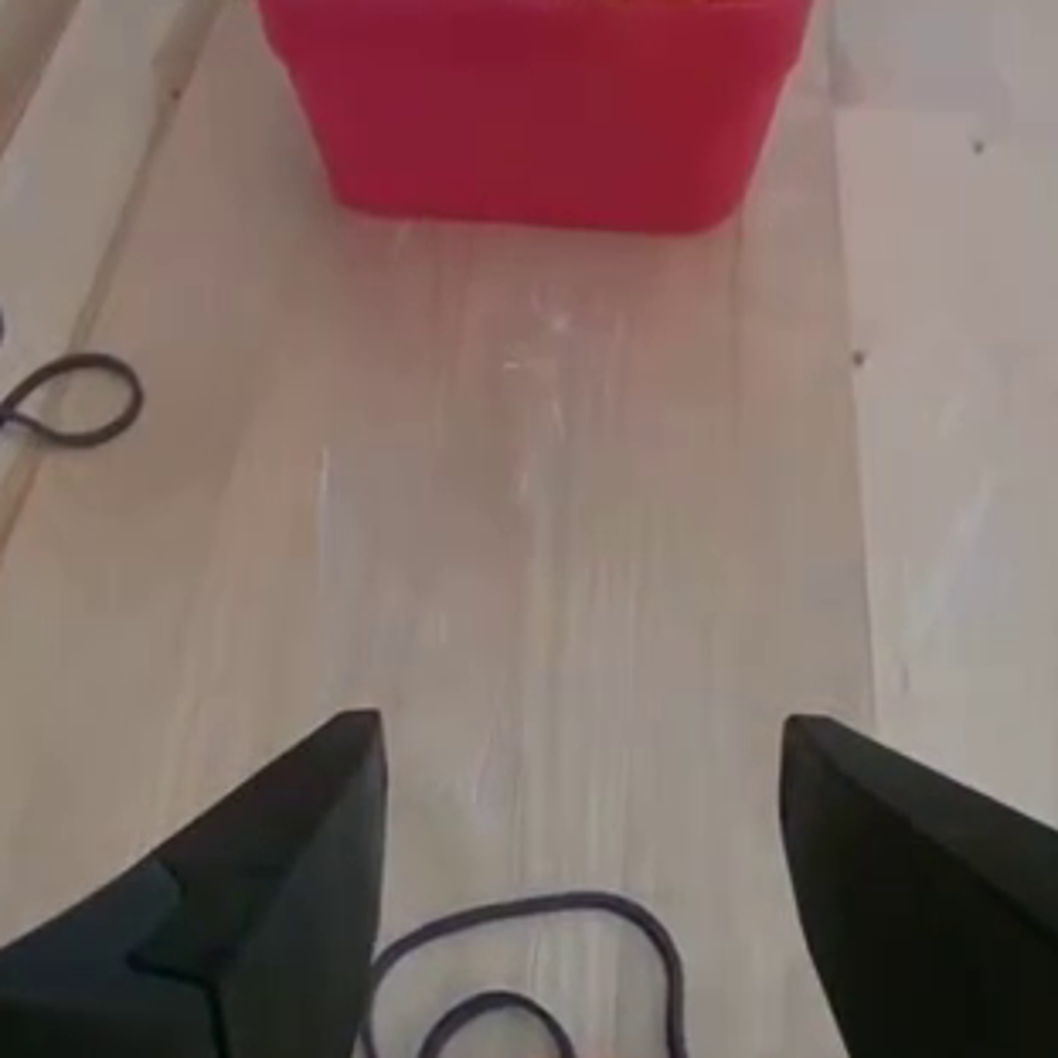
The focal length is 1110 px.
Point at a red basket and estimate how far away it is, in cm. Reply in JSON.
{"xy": [511, 110], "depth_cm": 25.5}
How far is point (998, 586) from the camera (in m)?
0.23
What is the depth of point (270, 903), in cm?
6.9
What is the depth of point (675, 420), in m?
0.25
